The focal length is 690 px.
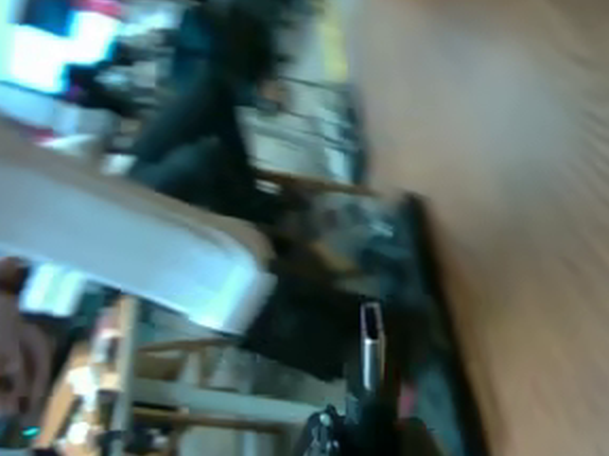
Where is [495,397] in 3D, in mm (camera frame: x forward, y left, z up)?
(463, -131, -116)

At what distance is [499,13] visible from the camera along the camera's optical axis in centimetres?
58.3

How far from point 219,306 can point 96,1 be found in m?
2.709

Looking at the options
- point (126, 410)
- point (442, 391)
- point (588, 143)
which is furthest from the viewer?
point (126, 410)

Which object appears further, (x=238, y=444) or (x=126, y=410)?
(x=238, y=444)

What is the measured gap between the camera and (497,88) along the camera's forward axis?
0.557 metres

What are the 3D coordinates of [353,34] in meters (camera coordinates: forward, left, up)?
(0.898, -0.066, 0.256)

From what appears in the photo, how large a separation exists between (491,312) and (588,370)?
10.5cm

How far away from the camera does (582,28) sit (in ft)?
1.559

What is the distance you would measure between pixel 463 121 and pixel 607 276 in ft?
0.768

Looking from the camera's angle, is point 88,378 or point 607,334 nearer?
point 607,334

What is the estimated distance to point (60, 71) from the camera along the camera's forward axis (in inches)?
113.13

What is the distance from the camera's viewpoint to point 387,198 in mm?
674

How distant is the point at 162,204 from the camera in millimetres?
416

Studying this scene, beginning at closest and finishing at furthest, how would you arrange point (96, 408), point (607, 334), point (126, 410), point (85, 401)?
point (607, 334)
point (126, 410)
point (96, 408)
point (85, 401)

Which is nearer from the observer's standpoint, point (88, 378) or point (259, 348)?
point (259, 348)

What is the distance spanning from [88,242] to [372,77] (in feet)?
1.585

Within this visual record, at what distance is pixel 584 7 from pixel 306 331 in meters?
0.308

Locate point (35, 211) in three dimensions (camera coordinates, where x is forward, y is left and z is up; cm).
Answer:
(38.5, 14.2, 1.0)

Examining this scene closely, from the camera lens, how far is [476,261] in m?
0.523

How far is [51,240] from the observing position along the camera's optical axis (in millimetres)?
395

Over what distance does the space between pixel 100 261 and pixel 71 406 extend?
1783mm

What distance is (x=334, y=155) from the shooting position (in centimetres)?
311.6
